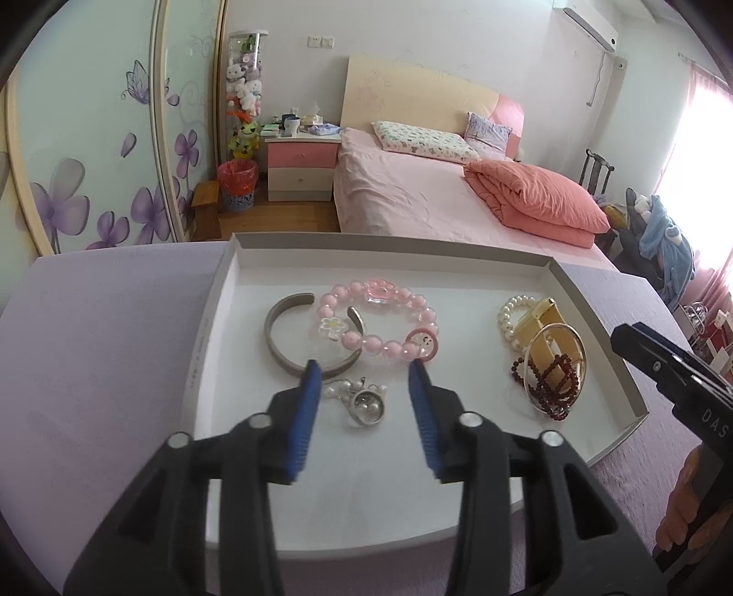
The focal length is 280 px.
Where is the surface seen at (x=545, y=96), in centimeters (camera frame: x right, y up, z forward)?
(159.8, 179.1, 161.2)

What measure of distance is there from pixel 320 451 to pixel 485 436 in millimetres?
98

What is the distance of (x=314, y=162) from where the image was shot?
158.9 cm

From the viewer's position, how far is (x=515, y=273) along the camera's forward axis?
269mm

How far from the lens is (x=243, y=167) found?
5.056ft

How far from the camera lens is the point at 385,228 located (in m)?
0.898

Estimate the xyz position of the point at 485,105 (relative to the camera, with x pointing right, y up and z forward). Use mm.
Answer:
(932, 1500, 1656)

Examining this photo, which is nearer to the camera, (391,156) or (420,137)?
(391,156)

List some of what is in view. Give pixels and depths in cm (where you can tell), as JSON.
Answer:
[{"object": "grey cuff bangle", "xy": [279, 332]}, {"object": "pink bead bracelet", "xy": [390, 321]}, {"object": "silver ring", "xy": [366, 405]}, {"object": "pink bed", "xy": [412, 201], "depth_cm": 105.0}, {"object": "nightstand", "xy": [300, 169], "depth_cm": 160.9}, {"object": "white tray", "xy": [475, 321], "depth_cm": 22.0}]

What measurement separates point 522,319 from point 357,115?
1.925 m

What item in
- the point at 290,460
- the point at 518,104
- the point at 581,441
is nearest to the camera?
the point at 290,460

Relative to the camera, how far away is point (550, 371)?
0.556 ft

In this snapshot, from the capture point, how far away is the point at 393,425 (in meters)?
0.151

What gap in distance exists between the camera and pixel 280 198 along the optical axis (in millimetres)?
1721

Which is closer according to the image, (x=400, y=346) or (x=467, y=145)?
(x=400, y=346)

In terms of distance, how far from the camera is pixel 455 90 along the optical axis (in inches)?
61.67

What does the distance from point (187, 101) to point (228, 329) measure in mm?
1586

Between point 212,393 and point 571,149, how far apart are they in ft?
10.850
